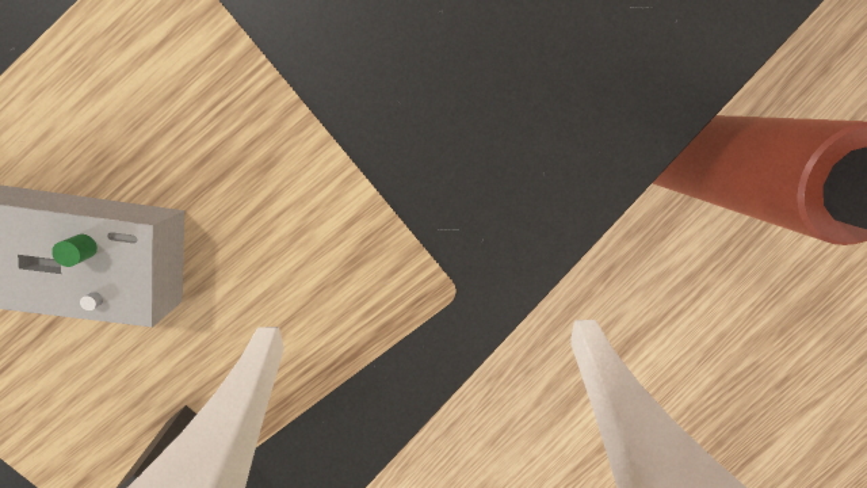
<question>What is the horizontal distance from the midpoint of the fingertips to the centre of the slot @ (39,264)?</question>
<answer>25.0 cm</answer>
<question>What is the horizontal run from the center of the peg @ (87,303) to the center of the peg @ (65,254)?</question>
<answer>3.6 cm</answer>
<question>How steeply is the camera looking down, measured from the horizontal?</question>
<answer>74 deg</answer>
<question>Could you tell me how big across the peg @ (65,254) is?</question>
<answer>1.6 cm</answer>
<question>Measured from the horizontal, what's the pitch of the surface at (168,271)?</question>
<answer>90 deg</answer>
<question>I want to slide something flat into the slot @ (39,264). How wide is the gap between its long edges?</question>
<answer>1.0 cm</answer>
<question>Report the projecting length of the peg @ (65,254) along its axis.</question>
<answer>1.8 cm</answer>
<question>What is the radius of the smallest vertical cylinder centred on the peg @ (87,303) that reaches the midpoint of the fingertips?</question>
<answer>22.6 cm</answer>
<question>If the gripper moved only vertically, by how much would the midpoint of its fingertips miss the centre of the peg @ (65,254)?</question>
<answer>21.8 cm</answer>
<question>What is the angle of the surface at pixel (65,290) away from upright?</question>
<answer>90 deg</answer>
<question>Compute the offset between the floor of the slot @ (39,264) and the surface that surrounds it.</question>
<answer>1.1 cm</answer>
